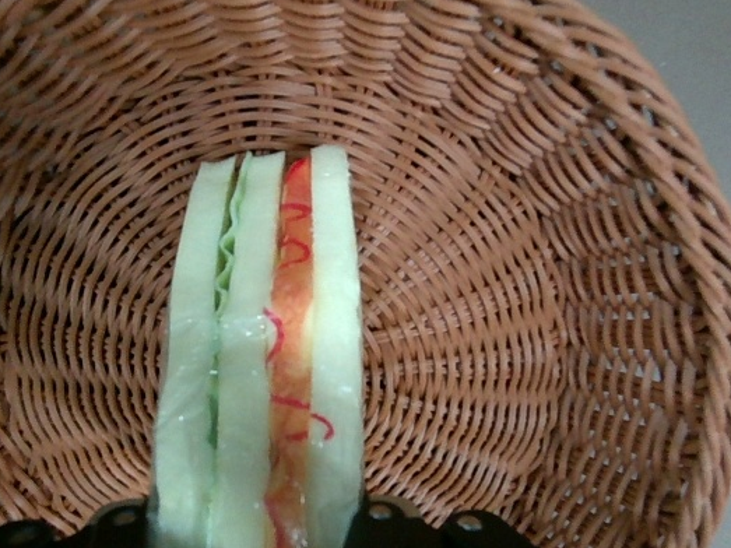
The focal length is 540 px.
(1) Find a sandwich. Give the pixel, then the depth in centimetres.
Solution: (x=257, y=387), 13.1 cm
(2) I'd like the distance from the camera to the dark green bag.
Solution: dark green bag not found
